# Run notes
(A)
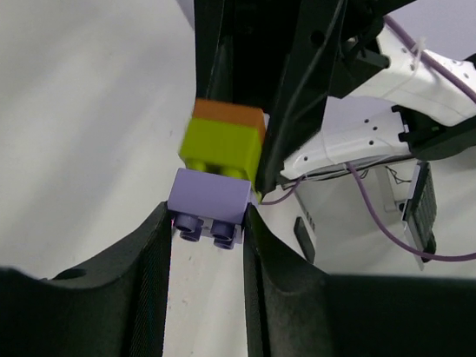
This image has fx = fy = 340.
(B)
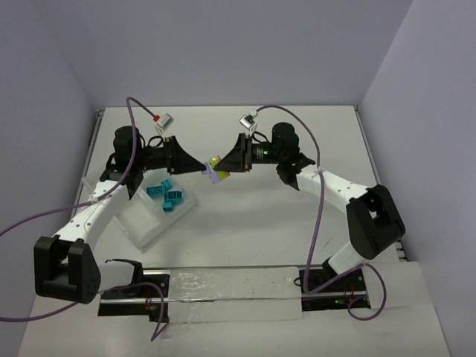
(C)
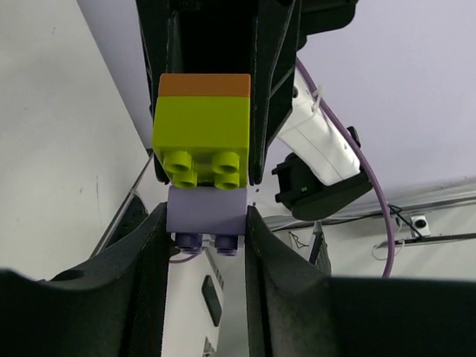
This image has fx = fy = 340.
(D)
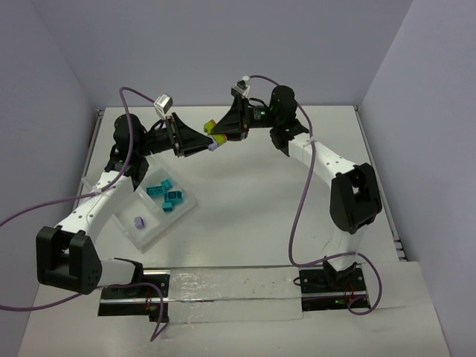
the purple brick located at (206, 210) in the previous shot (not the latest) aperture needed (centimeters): 1.8
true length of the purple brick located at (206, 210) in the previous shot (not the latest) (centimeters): 3.1
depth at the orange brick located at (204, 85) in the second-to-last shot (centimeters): 11.4
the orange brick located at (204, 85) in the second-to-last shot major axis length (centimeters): 3.0
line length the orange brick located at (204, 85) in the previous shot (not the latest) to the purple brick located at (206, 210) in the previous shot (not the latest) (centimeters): 4.8
